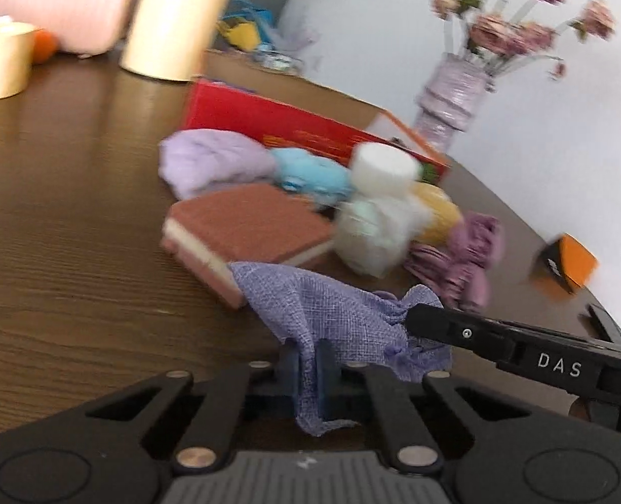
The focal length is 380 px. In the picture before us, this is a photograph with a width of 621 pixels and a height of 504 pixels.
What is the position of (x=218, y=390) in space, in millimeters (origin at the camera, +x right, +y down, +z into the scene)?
(-21, 32, 81)

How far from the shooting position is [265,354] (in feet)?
0.656

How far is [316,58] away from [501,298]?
1.975 m

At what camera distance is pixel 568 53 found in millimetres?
666

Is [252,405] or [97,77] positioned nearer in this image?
[252,405]

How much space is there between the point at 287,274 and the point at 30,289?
14.0 cm

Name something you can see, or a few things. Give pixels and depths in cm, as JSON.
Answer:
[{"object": "purple drawstring pouch", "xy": [336, 315], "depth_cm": 16.2}, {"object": "table", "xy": [33, 239], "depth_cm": 18.6}]

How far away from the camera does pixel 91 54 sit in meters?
0.492

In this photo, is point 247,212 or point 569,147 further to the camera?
point 569,147

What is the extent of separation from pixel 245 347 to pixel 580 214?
77.8 centimetres

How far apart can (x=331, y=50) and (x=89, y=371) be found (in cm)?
204.5

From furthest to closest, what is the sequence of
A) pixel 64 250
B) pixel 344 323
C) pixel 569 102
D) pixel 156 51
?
pixel 569 102 → pixel 156 51 → pixel 64 250 → pixel 344 323

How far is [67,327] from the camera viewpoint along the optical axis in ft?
0.515

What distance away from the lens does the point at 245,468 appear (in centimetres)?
5.4

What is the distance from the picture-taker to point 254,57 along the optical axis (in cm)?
219.8

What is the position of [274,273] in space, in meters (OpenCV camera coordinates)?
(-0.015, 0.009, 0.160)

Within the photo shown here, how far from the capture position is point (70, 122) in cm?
31.2

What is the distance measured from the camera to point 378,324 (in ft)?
0.554
